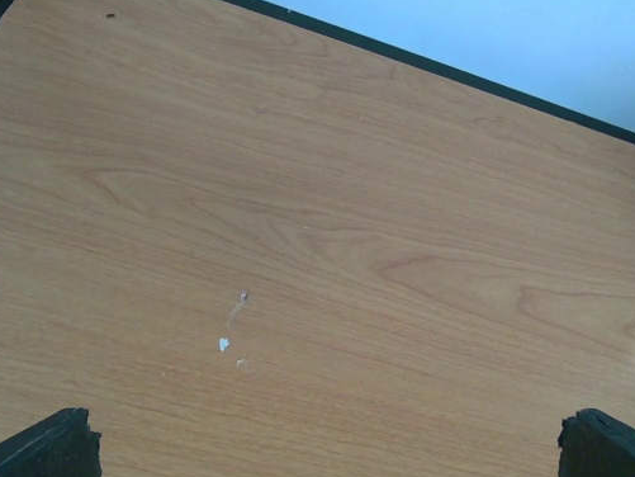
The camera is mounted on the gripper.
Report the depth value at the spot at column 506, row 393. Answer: 32.0 cm
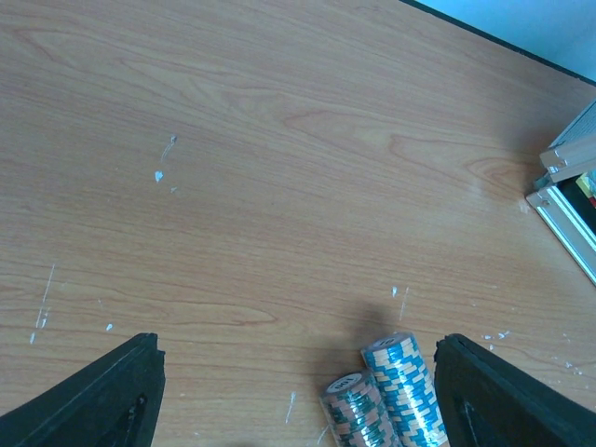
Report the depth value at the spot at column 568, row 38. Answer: 48.5 cm
